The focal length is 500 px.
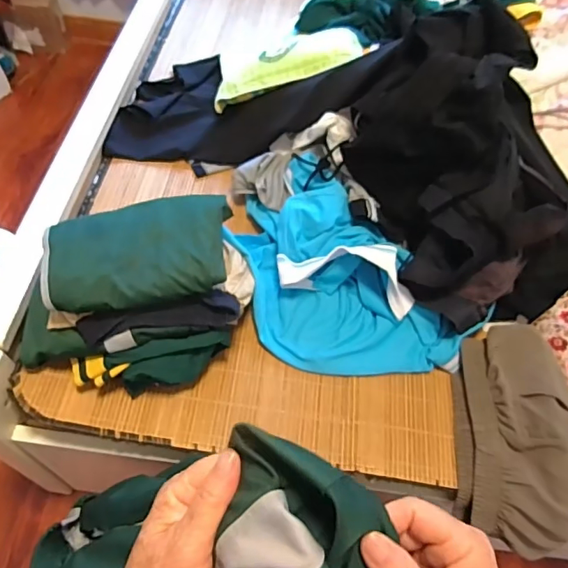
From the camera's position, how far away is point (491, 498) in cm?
68.3

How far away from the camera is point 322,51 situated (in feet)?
2.79

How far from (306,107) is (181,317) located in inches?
17.18

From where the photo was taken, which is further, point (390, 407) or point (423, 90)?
point (390, 407)

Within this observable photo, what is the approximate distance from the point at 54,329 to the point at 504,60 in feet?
2.26

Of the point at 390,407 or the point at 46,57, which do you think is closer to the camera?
the point at 390,407

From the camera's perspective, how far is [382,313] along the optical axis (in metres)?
0.80

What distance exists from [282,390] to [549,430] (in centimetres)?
37.1

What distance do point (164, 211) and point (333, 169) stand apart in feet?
0.98

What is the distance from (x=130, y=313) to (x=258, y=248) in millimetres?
259

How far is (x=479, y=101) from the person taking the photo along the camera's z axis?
646 millimetres

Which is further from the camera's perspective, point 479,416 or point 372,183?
point 372,183

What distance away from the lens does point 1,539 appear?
977mm

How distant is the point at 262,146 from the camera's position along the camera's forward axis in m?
0.93

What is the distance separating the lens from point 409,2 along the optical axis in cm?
91.8

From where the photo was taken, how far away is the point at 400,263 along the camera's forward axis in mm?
792

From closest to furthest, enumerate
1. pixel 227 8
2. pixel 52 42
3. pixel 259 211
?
pixel 259 211 < pixel 227 8 < pixel 52 42

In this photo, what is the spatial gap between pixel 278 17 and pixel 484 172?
772mm

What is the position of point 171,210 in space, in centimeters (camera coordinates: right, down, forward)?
(-16.0, -10.4, 70.6)

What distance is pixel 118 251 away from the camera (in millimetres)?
653

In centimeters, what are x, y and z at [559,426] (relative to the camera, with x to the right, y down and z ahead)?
(37.3, 19.3, 67.8)

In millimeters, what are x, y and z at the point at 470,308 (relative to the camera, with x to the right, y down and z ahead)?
(277, 37, 741)

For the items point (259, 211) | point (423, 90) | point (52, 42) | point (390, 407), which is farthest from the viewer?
point (52, 42)
